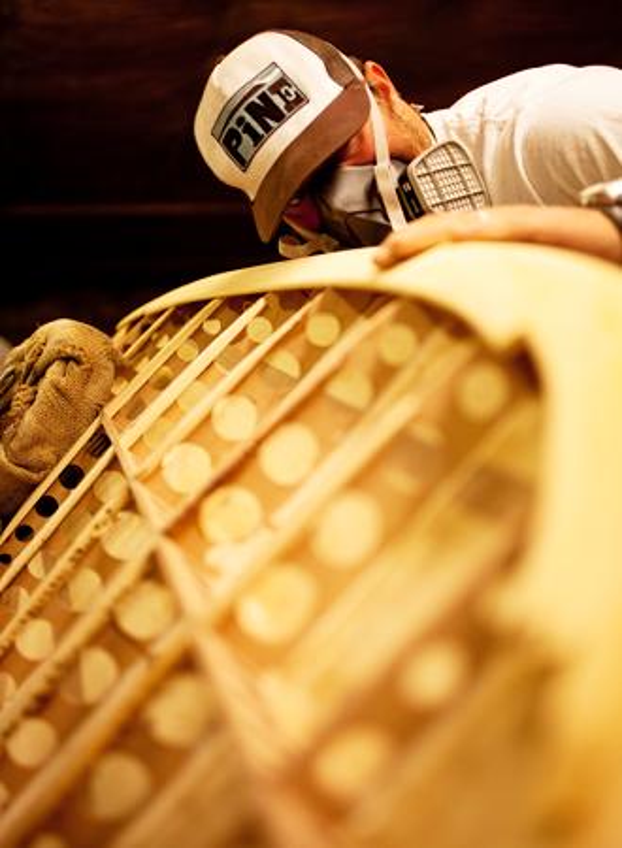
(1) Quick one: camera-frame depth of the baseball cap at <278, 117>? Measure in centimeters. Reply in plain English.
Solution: The distance from the camera to the baseball cap at <278, 117> is 123 cm.
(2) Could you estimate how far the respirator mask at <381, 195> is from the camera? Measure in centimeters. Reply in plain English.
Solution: The distance from the camera to the respirator mask at <381, 195> is 122 cm.
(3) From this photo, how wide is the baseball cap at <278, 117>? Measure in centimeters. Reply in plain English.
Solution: The true width of the baseball cap at <278, 117> is 17 cm.
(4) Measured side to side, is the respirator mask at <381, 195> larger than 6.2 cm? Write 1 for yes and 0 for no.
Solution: 1
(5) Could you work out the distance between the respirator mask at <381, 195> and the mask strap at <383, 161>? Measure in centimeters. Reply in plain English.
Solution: In the real scene, the respirator mask at <381, 195> and the mask strap at <383, 161> are separated by 4 cm, point to point.
